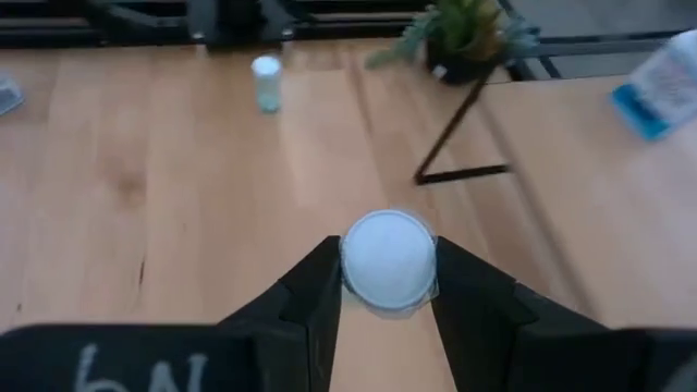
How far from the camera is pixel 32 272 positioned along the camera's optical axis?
29.2cm

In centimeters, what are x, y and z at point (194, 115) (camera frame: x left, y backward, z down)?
(17.1, -39.2, -8.6)

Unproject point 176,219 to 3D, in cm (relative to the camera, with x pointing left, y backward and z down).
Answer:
(16.2, -33.3, 2.5)

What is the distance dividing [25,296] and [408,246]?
344 mm

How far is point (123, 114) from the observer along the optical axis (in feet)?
1.24

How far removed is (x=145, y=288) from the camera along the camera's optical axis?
0.986ft

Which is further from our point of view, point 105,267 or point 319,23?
point 319,23

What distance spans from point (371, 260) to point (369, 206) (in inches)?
11.10

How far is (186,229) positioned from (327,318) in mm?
293

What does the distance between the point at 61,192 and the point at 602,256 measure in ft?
1.45

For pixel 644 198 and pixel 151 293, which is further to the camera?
pixel 151 293

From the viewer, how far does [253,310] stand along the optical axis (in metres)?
0.06

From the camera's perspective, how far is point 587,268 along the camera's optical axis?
0.675 ft

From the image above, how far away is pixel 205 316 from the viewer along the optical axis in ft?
0.98

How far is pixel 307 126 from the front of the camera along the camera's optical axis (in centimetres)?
40.9

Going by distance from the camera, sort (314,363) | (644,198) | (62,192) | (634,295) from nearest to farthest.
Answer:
1. (314,363)
2. (634,295)
3. (644,198)
4. (62,192)

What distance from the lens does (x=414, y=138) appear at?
426 millimetres

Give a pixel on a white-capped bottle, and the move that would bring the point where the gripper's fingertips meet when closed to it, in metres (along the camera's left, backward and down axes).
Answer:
(388, 259), offset (0.000, 0.018, -0.001)
